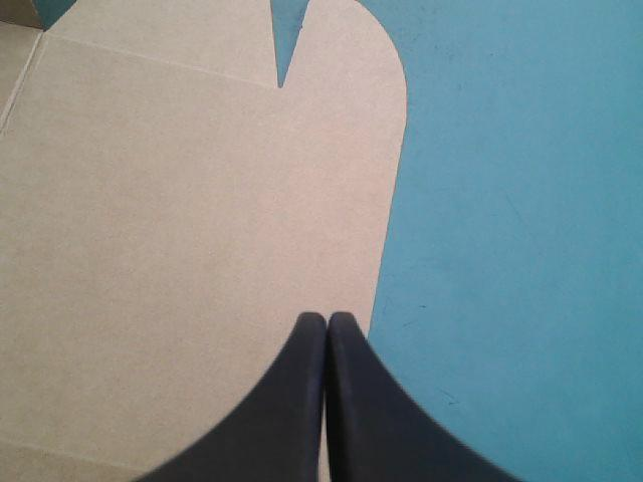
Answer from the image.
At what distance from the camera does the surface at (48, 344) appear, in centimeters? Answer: 31.5 centimeters.
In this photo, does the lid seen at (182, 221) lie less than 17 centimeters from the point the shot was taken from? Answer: No.
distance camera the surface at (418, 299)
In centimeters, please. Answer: 34.7 centimeters.
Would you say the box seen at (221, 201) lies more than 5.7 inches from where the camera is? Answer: Yes.
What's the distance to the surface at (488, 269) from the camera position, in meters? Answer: 0.359 meters.
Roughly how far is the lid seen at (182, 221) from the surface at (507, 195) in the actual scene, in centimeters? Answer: 24.0 centimeters.
